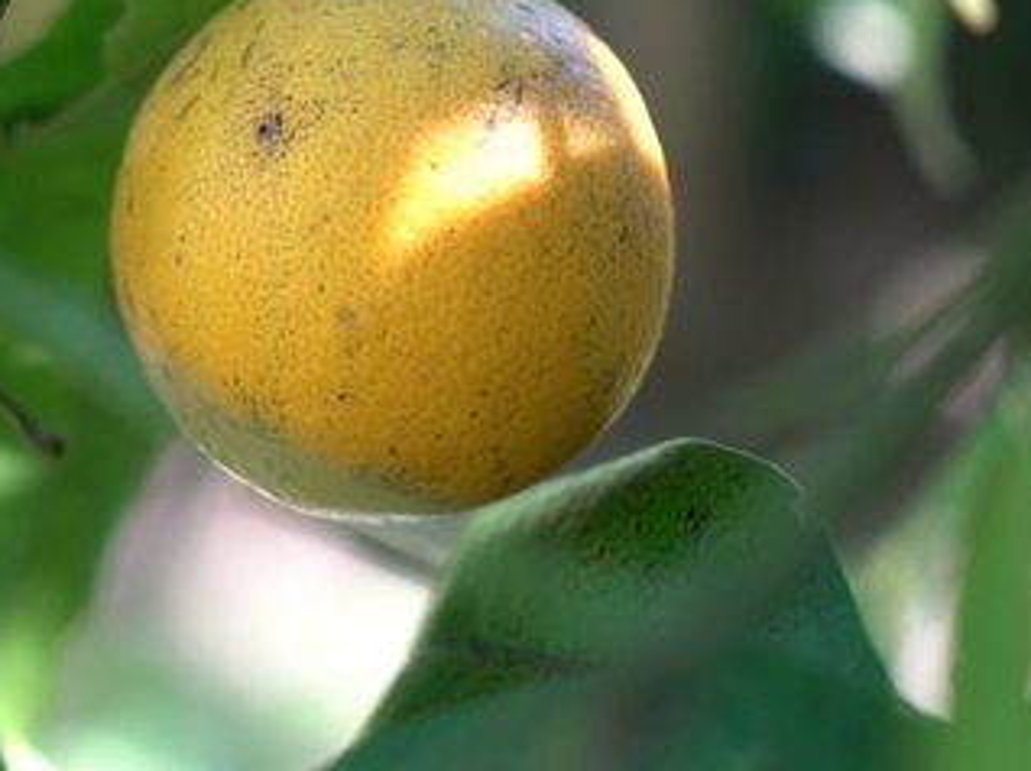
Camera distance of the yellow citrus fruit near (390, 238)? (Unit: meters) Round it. 0.50
